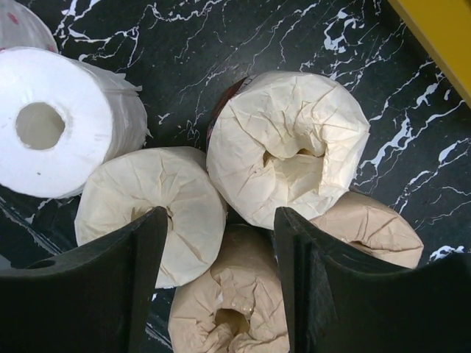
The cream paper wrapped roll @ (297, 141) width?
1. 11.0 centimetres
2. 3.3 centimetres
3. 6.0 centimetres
1.
